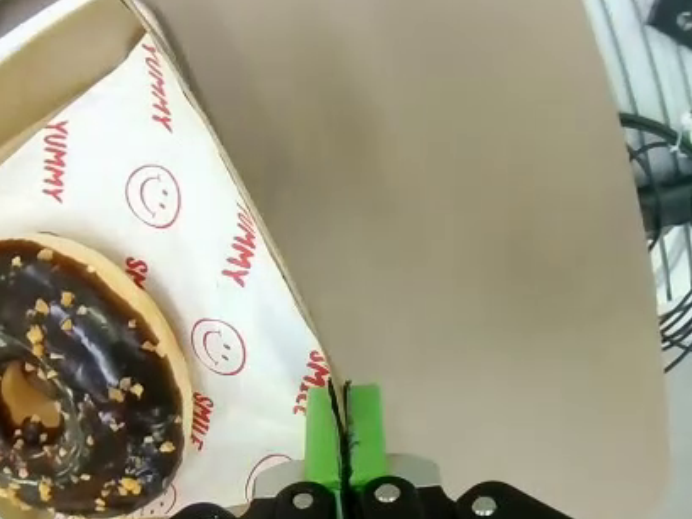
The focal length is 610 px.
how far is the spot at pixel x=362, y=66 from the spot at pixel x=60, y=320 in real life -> ~26.8cm
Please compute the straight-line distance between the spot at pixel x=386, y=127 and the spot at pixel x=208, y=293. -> ~24.5cm
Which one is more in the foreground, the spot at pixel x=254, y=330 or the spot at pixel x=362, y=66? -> the spot at pixel x=254, y=330
